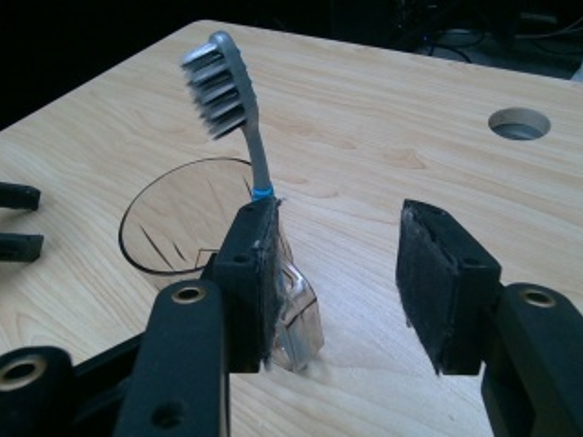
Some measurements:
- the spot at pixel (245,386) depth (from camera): 23.2 centimeters.
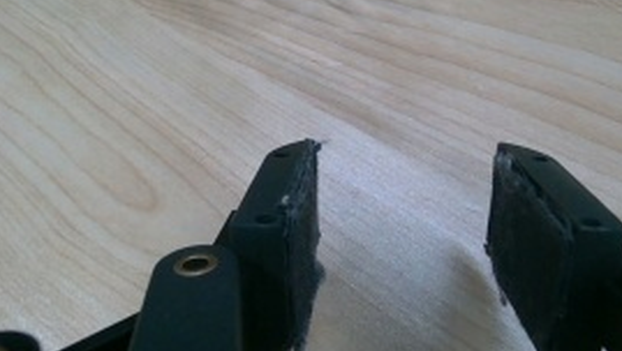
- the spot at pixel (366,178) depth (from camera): 12.8 centimeters.
